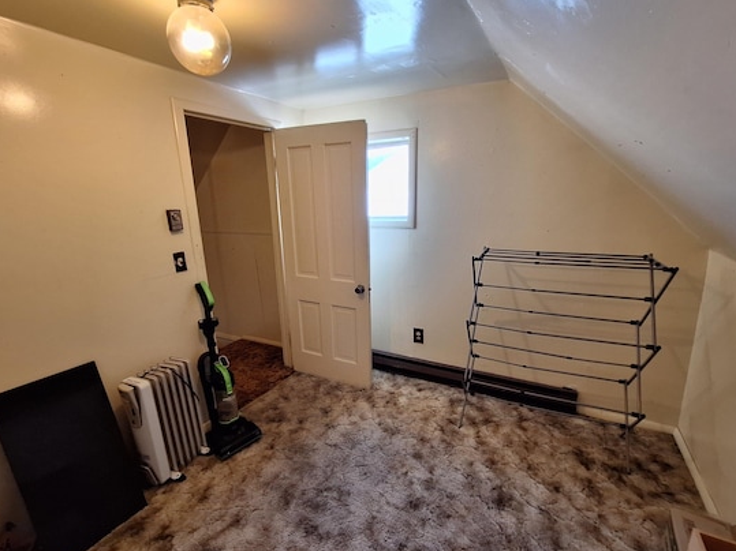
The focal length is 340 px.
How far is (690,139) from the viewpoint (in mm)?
854

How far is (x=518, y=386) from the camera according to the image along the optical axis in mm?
2539

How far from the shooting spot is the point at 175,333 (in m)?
2.09

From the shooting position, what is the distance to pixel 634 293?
2177mm

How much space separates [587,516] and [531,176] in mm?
1940

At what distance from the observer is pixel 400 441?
2.15m

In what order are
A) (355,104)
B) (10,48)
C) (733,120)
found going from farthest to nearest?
(355,104), (10,48), (733,120)

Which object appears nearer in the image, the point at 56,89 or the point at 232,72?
the point at 56,89

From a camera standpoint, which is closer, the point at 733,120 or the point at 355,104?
the point at 733,120

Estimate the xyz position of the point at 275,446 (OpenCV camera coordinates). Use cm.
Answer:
(-59, 108, 213)

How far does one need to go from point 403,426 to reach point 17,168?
7.96 feet

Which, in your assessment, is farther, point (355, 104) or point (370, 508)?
point (355, 104)

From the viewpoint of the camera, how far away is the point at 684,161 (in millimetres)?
1029

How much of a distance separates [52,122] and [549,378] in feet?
10.7

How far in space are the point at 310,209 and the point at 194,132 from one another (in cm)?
161

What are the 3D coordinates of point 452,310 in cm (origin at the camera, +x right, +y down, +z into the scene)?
(68, 28, 277)

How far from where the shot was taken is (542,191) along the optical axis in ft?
7.58

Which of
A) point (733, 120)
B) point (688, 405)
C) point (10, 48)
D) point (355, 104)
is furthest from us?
point (355, 104)

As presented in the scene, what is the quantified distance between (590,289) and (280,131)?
247cm

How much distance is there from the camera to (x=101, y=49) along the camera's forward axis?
5.48 ft

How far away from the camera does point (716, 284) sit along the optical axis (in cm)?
186

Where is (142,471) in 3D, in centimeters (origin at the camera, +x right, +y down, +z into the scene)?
(-123, 107, 183)

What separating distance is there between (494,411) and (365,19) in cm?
244
